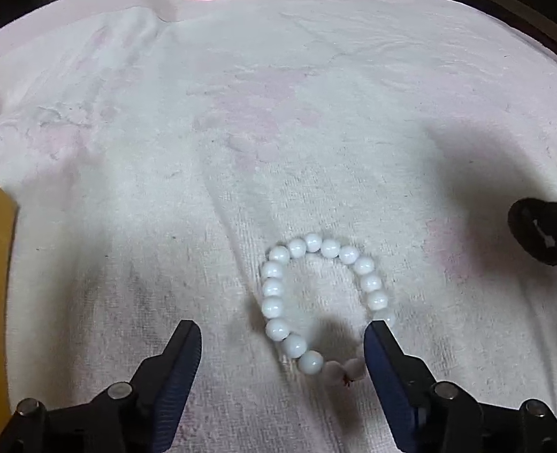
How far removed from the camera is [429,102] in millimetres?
228

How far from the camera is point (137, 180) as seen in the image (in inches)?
7.71

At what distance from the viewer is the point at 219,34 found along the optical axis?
1.092 ft

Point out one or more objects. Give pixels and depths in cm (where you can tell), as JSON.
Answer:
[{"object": "white bead bracelet", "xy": [323, 303]}, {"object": "black ring", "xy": [536, 234]}, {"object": "pale pink towel", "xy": [280, 116], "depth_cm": 21.7}]

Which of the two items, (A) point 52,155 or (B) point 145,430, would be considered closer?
(B) point 145,430

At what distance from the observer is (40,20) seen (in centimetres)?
36.1

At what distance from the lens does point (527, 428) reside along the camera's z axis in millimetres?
51

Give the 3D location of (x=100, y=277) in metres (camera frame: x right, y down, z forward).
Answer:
(-0.096, 0.027, 0.157)

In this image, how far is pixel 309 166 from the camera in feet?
0.63

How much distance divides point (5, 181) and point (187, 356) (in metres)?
0.25

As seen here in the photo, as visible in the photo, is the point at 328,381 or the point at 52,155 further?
the point at 52,155

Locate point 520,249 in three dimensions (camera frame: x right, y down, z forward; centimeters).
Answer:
(14.1, 1.1, 15.3)

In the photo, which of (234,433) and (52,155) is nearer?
(234,433)

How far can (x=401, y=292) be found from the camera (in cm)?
14.4

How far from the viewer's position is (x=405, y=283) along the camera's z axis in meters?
0.15

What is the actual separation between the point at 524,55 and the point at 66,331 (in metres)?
0.60

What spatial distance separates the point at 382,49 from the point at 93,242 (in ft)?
1.00

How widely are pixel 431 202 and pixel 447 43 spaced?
0.916ft
